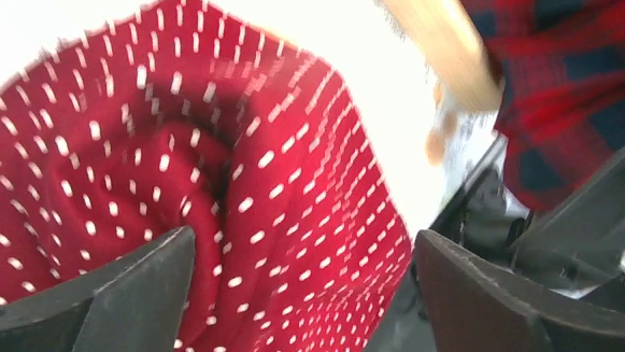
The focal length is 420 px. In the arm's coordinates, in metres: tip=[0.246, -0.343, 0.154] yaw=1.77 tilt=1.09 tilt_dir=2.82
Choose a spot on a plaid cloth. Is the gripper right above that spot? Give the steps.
Plaid cloth: pixel (560, 0)
Spot straight below the gripper: (152, 219)
Offset right in the picture ≈ 0.295 m
Offset up in the picture ≈ 0.177 m
Picture right, in the arm's axes = (cos(yaw), sin(yaw)) = (cos(1.77), sin(1.77)) = (-0.198, 0.980)
Picture up, in the arm's axes = (-sin(yaw), cos(yaw)) = (-0.980, -0.198)
Move = offset right × picture right + offset up × picture up = 0.295 × (-0.198, 0.980) + 0.177 × (-0.980, -0.198) = (-0.232, 0.254) m
Goal = tip + move = (0.246, -0.343) + (-0.232, 0.254) = (0.014, -0.089) m
Distance to move = √((-0.232)² + 0.254²) = 0.344 m
Lined up (within 0.02 m)? 0.344 ≥ 0.02, so no
